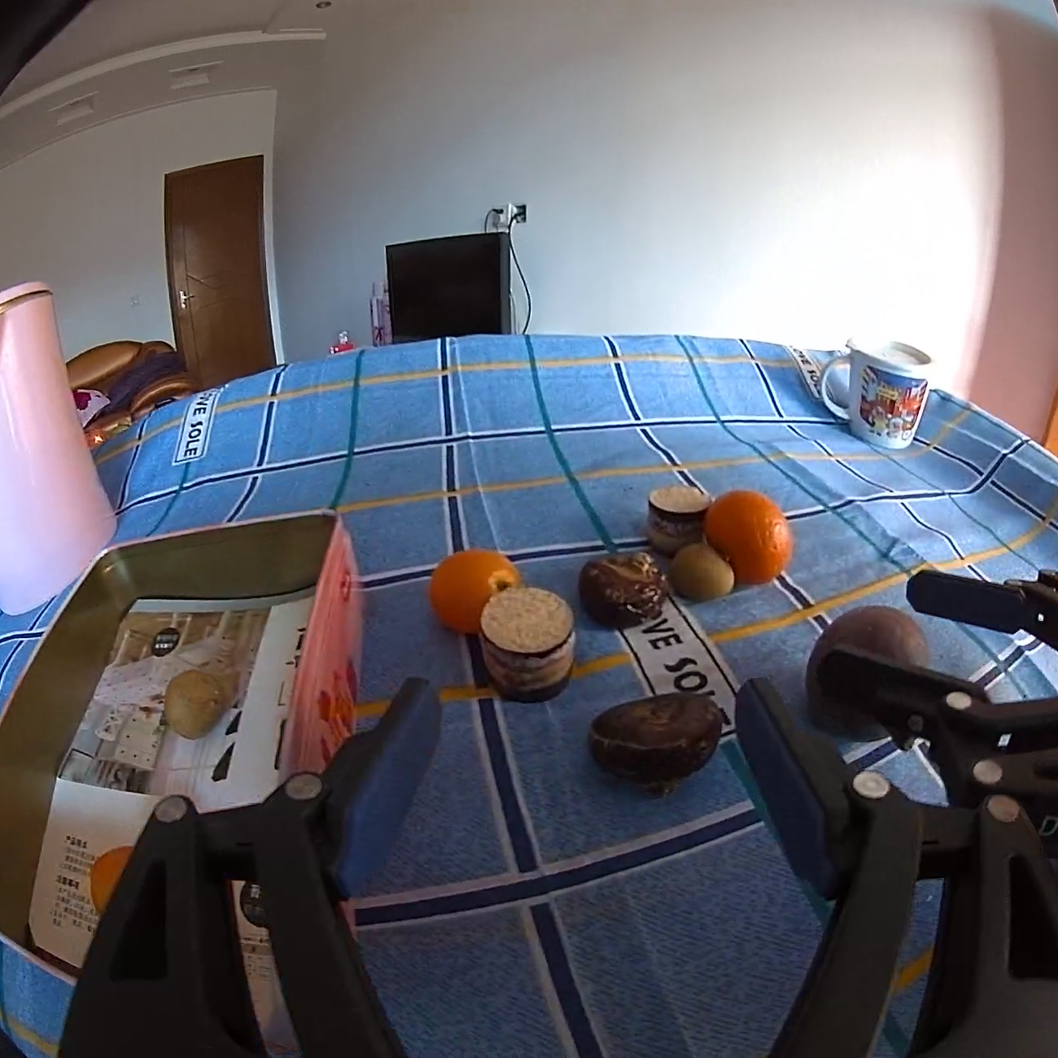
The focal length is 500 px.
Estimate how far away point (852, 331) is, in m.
1.009
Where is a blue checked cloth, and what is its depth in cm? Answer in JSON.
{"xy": [568, 424], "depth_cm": 39.1}
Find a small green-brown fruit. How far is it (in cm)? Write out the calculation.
Pixel: (702, 572)
Edge pixels: (677, 553), (721, 598)
Size in the image = sqrt((721 - 677)^2 + (598 - 553)^2) = 63 px
Physical size: about 2.9 cm
Distance = focal length * physical size / size in the image = 500 * 2.9 / 63 = 23.0 cm
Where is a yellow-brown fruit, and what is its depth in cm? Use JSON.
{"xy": [198, 702], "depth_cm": 14.7}
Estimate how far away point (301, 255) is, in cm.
264.2
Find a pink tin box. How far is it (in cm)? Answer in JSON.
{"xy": [332, 652], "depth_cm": 15.0}
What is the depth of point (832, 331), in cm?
104.5
